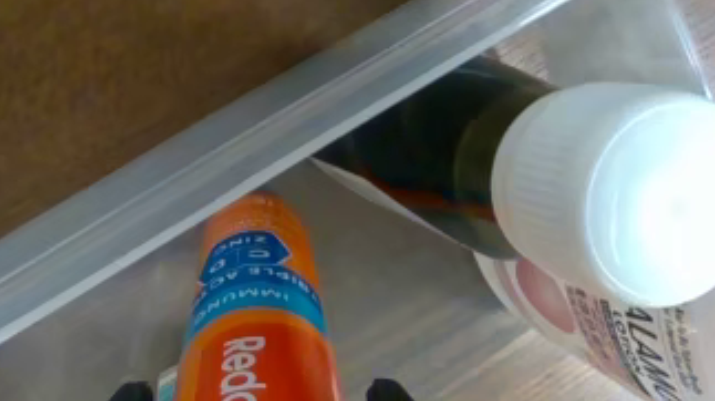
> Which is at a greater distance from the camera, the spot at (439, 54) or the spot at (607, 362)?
I'd go with the spot at (607, 362).
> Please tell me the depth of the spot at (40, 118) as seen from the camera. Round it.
The depth is 18 centimetres.
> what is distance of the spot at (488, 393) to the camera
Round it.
About 24 centimetres from the camera.
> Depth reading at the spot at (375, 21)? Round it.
It's about 20 centimetres away.
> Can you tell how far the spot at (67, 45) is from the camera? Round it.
It's 18 centimetres away.
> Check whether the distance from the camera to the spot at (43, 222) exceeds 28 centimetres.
no
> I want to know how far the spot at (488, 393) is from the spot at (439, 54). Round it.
Approximately 16 centimetres.
